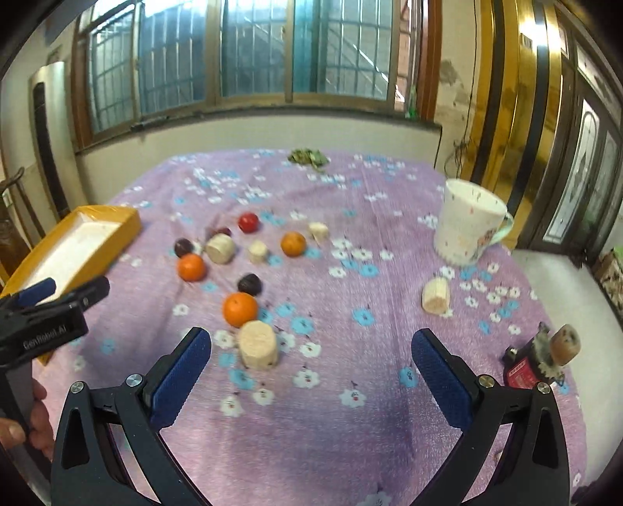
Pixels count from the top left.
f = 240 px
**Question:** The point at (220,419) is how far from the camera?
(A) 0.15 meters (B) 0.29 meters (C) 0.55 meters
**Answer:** A

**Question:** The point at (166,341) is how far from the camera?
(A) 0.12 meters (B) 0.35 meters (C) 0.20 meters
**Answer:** C

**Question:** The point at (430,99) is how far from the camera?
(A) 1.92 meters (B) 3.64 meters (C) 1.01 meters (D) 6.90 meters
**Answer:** C

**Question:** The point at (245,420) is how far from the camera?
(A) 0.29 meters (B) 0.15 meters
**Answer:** B

